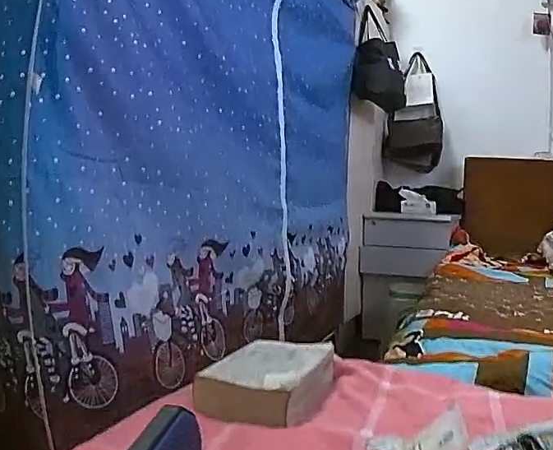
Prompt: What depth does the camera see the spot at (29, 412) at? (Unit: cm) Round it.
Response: Roughly 72 cm.

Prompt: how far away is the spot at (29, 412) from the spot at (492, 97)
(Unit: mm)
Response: Best guess: 2566 mm.

